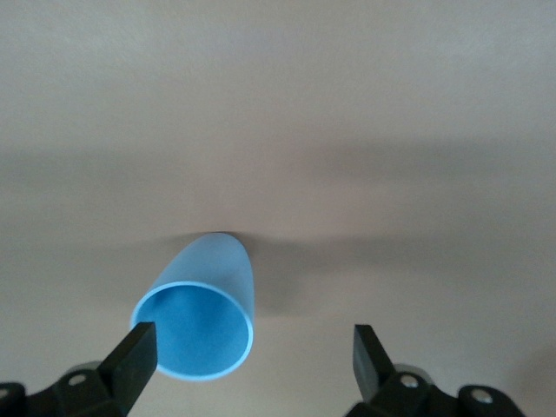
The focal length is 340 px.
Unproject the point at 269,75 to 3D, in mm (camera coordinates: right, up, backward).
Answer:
(-8, 105, -262)

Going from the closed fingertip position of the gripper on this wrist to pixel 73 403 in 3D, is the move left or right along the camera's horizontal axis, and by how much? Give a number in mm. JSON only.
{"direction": "left", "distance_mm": 48}

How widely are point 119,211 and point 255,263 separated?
0.433 ft

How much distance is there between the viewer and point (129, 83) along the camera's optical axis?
26.4cm

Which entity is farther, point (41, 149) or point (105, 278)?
point (105, 278)

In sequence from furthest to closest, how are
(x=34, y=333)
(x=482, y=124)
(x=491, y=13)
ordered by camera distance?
(x=34, y=333), (x=482, y=124), (x=491, y=13)

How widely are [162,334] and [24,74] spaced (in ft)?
0.748

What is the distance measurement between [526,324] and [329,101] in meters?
0.306

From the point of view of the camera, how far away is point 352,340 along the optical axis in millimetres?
349

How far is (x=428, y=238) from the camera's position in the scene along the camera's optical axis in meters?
0.310

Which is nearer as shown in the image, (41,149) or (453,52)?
(453,52)

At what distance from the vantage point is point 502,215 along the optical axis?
30.2cm

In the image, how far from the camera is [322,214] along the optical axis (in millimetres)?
301

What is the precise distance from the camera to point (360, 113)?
272mm

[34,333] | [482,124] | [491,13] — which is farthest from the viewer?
[34,333]

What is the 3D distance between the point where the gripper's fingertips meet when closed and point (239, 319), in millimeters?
103

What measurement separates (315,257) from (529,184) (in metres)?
0.199

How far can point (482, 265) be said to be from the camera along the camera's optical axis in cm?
32.0

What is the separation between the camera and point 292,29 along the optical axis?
251 mm

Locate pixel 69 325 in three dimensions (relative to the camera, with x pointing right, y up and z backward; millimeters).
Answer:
(-217, -119, -342)

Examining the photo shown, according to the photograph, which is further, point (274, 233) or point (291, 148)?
point (274, 233)

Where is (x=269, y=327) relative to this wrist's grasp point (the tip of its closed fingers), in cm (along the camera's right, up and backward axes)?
(0.0, -6.0, -17.9)

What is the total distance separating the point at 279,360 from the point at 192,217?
18.2 centimetres

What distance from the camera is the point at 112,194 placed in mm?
294

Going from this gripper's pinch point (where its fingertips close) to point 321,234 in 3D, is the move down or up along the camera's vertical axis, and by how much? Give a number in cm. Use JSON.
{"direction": "up", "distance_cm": 3.8}

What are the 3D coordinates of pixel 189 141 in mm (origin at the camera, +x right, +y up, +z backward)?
(-75, 57, -279)

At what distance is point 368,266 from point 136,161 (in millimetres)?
229
